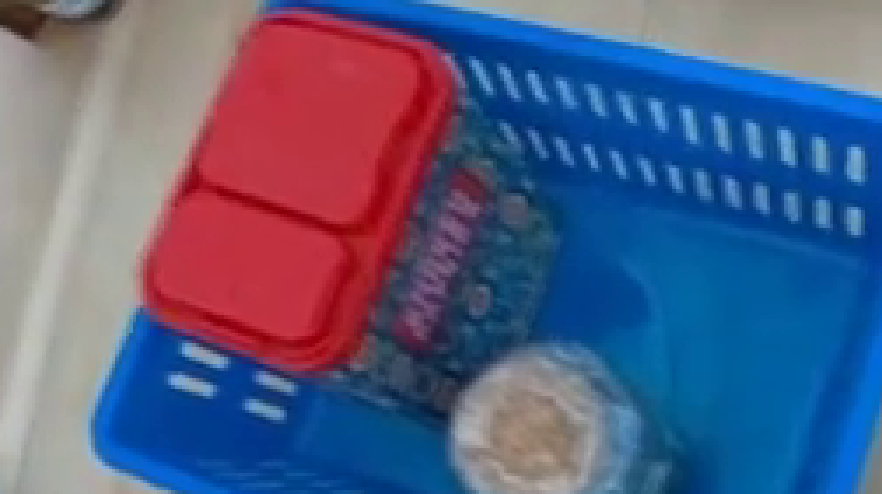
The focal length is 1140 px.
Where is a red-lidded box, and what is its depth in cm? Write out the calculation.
Position in the image: (348, 261)
Edges: (310, 372), (426, 45)
Span in pixels = √((426 - 310)² + (372 - 45)²) = 347 px
True span ≈ 6.3 cm
Distance = focal length · true span / span in pixels = 1140 · 6.3 / 347 = 20.7 cm
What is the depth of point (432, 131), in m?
0.20
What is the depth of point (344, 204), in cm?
20.2
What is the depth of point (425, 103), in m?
0.20
